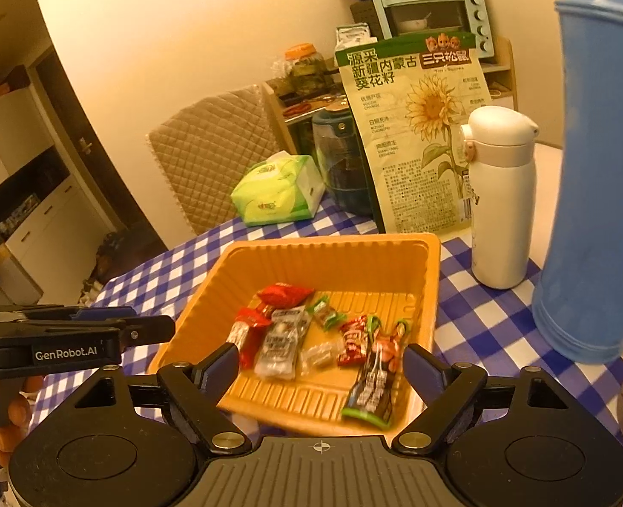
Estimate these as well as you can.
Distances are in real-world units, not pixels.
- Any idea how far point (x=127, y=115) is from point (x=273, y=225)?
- 102.2 cm
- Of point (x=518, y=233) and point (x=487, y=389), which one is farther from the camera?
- Point (x=518, y=233)
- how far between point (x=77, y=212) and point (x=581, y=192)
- 322.6 cm
